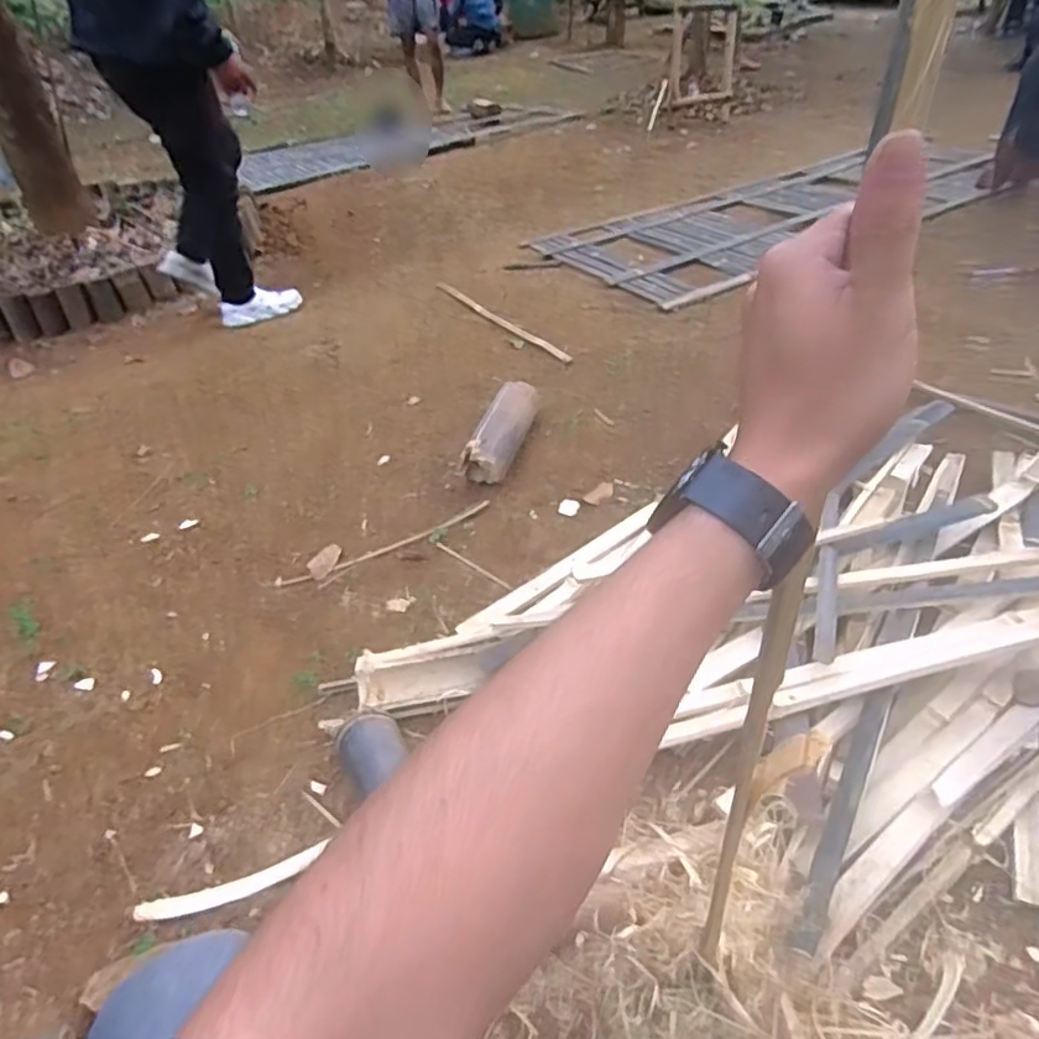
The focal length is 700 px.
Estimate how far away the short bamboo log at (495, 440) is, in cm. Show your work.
Endpoints: (528, 383), (474, 482)
Real size ≈ 26.4 cm
Apparent size = √((528 - 474)² + (482 - 383)²) = 113 px
Distance from the camera = focal length · real size / apparent size = 700 · 26.4 / 113 = 163.5 cm
